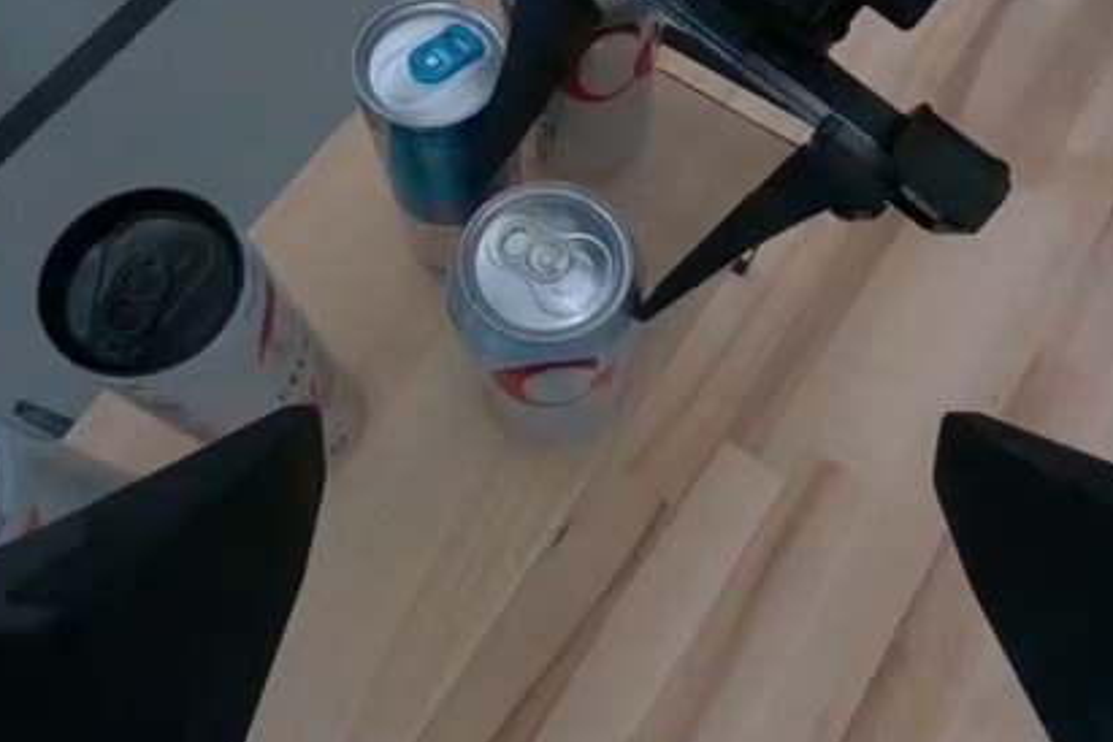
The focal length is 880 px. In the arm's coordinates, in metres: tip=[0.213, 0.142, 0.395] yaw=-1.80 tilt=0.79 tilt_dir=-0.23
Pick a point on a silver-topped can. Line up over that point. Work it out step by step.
Silver-topped can: at (548, 299)
Going straight down, the gripper lands at: (599, 658)
Error right in the picture ≈ -0.019 m
Error up in the picture ≈ 0.086 m
Picture right, in the arm's axes = (cos(yaw), sin(yaw)) = (cos(-1.80), sin(-1.80)) = (-0.227, -0.974)
Picture up, in the arm's axes = (-sin(yaw), cos(yaw)) = (0.974, -0.227)
Move = error right · picture right + error up · picture up = -0.019 · (-0.227, -0.974) + 0.086 · (0.974, -0.227) = (0.088, -0.001) m
New position = tip + move = (0.213, 0.142) + (0.088, -0.001) = (0.301, 0.141) m
Length of the move = √(0.088² + (-0.001)²) = 0.088 m
Lined up already (within 0.02 m)? 0.088 ≥ 0.02, so no
